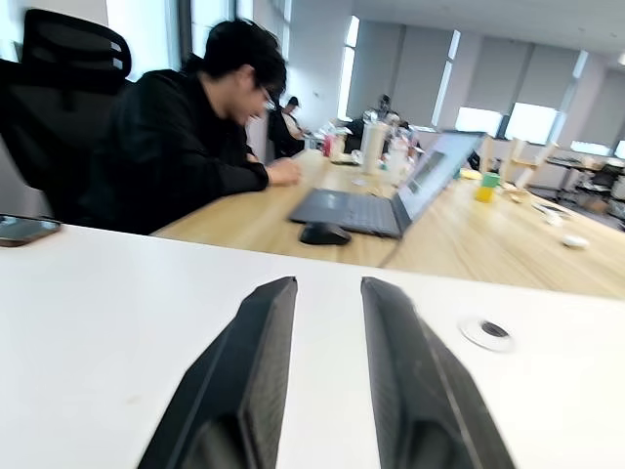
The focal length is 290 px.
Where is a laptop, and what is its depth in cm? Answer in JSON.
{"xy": [365, 214], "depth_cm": 70.0}
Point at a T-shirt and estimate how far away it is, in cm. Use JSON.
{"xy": [168, 156], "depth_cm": 64.8}
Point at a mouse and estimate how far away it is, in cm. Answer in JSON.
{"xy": [315, 234], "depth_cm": 52.9}
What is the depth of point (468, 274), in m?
0.489
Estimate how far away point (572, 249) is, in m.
0.657
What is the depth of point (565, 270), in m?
0.548
